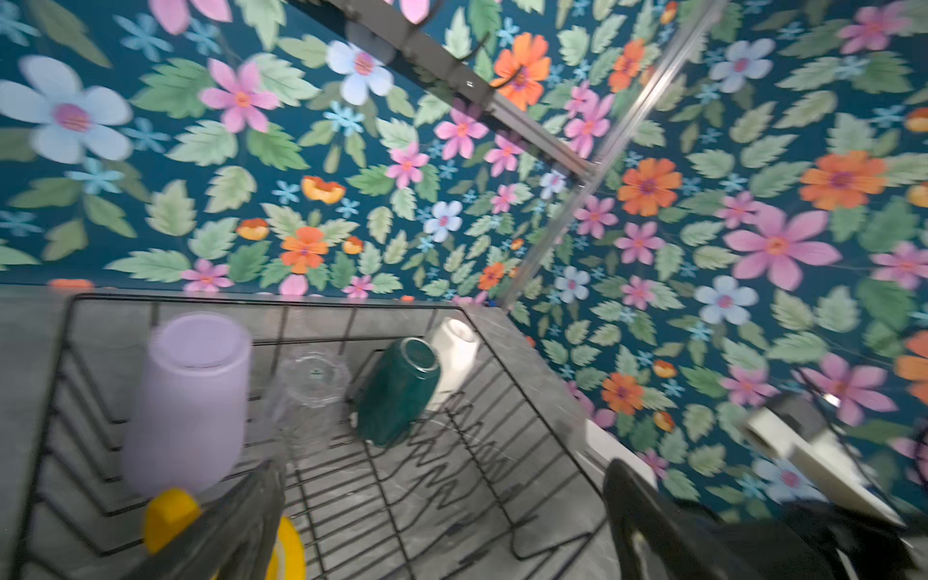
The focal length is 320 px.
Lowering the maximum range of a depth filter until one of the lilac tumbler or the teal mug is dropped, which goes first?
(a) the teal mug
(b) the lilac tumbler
a
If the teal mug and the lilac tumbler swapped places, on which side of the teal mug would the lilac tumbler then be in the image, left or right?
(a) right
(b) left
a
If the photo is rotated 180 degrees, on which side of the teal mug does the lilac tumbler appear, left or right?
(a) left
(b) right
b
